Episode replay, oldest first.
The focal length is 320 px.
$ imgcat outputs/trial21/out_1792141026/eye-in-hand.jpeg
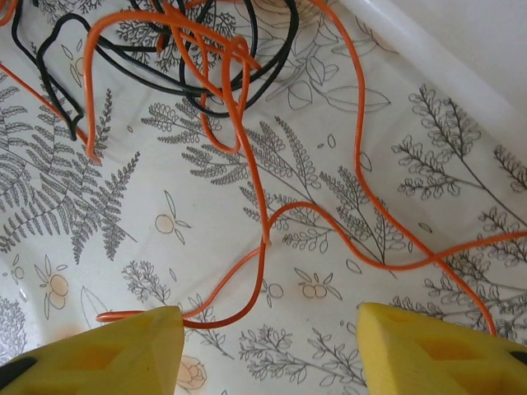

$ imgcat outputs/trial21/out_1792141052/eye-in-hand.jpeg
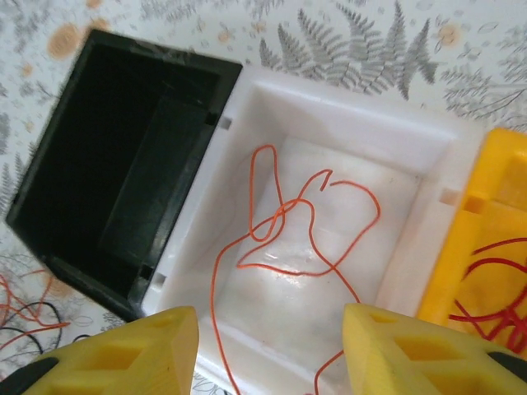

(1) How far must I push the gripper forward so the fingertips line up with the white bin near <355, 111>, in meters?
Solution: 0.086 m.
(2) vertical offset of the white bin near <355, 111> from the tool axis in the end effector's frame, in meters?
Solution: Approximately 0.044 m up.
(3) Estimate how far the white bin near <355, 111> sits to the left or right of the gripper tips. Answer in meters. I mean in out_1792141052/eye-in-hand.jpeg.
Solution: It's 0.042 m right.
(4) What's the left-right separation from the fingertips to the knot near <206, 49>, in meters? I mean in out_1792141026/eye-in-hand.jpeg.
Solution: Probably 0.022 m left.
